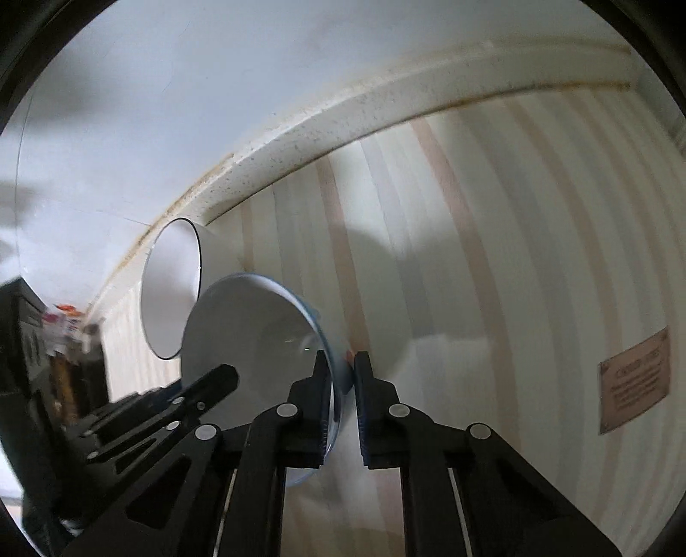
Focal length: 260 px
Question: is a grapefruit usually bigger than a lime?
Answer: yes, a grapefruit is usually quite a bit bigger than a lime.

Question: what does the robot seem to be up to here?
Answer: grasping a piece of dishware by its rim

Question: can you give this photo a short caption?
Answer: gripper at work over a striped surface

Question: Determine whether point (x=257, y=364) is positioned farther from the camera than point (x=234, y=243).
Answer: No.

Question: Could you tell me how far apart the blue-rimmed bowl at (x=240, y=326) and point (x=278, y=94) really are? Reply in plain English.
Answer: 6.1 inches or so.

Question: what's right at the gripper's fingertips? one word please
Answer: bowl

